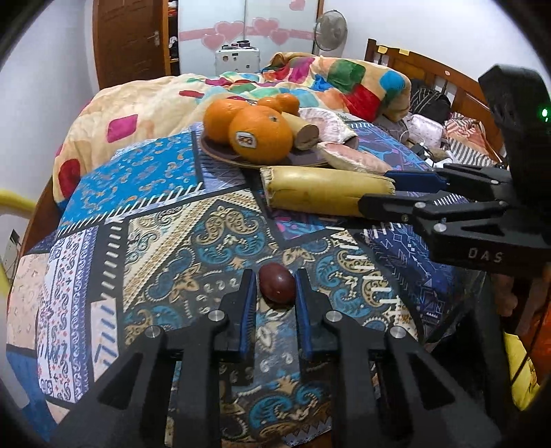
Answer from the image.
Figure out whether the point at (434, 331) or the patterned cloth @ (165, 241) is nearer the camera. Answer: The point at (434, 331)
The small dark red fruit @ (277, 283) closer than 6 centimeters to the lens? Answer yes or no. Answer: No
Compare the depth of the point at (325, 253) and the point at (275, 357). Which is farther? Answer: The point at (325, 253)
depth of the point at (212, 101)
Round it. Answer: 42 centimeters
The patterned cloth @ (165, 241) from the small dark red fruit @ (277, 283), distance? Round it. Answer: 10 centimeters
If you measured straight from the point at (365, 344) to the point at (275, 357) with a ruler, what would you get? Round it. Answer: 5 centimeters
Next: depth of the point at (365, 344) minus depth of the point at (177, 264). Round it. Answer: -7 centimeters
